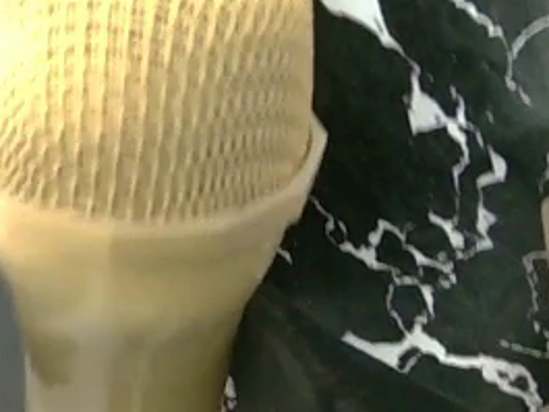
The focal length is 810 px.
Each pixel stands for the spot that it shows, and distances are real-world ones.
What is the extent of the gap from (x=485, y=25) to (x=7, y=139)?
69mm

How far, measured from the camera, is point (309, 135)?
0.118 meters

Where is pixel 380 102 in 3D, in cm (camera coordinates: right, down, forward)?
(1.6, -1.6, 13.0)

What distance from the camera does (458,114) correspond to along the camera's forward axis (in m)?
0.128

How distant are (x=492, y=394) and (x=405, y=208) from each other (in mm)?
40

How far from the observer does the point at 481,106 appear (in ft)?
0.417

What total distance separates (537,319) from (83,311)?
0.076 meters

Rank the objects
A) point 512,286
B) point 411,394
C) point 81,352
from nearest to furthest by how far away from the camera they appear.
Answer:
point 411,394 < point 81,352 < point 512,286

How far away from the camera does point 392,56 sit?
12.6 cm

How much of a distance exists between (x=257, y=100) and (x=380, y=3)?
31mm

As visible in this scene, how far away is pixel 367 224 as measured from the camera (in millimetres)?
141

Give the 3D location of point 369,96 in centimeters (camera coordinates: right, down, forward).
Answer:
(1.4, -1.7, 13.0)

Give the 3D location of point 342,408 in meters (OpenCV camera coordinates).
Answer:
(0.007, 0.021, 0.089)

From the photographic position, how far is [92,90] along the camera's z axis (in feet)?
0.309

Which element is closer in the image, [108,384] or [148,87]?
[148,87]

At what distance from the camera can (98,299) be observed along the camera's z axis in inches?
4.29

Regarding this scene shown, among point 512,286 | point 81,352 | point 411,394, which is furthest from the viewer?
point 512,286

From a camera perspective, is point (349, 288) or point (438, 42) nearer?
point (438, 42)

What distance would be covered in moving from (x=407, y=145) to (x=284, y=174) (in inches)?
1.14

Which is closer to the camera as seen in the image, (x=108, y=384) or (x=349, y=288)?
(x=108, y=384)

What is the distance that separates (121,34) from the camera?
9.3 centimetres

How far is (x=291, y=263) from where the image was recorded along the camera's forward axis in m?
0.148
